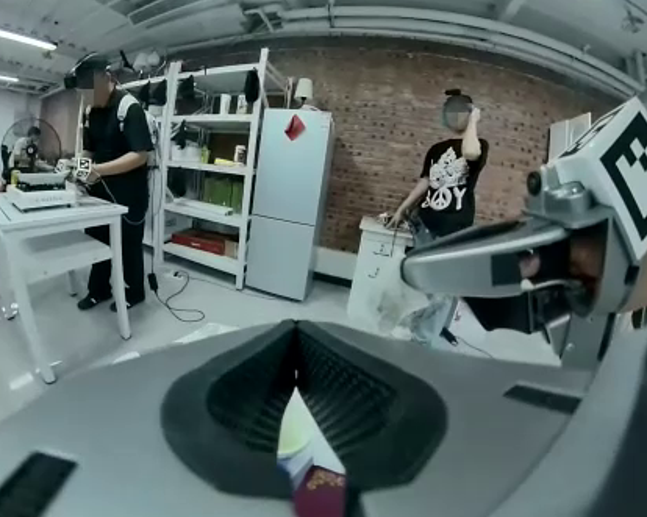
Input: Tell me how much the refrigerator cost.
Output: Can't tell from the photo.
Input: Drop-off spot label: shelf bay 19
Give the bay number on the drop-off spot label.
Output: The label says bay 19.
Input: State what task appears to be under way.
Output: The gripper seems to be holding or handling a small colourful item, though the exact task isn't clear.
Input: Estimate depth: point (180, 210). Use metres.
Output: About 1.89 metres.
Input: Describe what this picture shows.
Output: A wide-angle view from a gripper shows a room with a brick wall, white shelves, a pale fridge and two people in dark clothes standing at white furniture, with a colourful pointed item between the gripper's dark jaws.
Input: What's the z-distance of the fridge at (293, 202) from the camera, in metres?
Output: About 1.70 metres.
